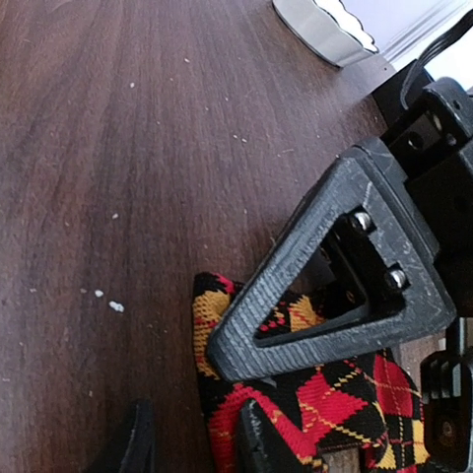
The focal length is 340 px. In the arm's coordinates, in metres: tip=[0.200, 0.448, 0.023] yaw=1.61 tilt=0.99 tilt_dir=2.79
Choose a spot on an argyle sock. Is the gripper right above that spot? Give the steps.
Argyle sock: at (358, 401)
Spot straight below the gripper: (178, 411)
Gap right in the image ≈ 0.084 m
Gap up in the image ≈ -0.004 m
Image right, in the arm's axes = (cos(yaw), sin(yaw)) = (cos(1.61), sin(1.61)) = (-0.039, 0.999)
Image up, in the arm's axes = (-sin(yaw), cos(yaw)) = (-0.999, -0.039)
Move = gap right × image right + gap up × image up = 0.084 × (-0.039, 0.999) + (-0.004) × (-0.999, -0.039) = (0.001, 0.084) m
Target = tip + move = (0.200, 0.448) + (0.001, 0.084) = (0.201, 0.532) m
Distance to move = √(0.001² + 0.084²) = 0.084 m
Lined up (within 0.02 m)? 0.084 ≥ 0.02, so no
